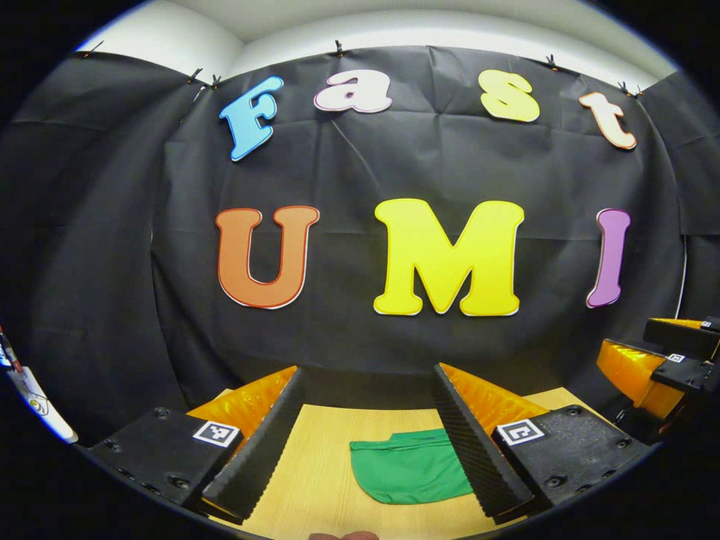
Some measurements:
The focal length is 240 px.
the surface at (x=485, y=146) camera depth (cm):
43.6
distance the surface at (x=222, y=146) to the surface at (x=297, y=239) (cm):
41.0
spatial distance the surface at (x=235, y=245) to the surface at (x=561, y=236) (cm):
77.3
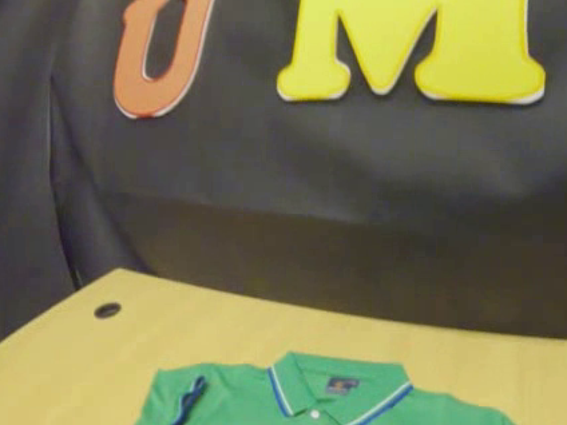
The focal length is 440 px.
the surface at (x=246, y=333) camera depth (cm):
62.0
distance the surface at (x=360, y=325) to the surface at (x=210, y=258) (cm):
29.6
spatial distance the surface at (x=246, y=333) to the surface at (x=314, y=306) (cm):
11.5
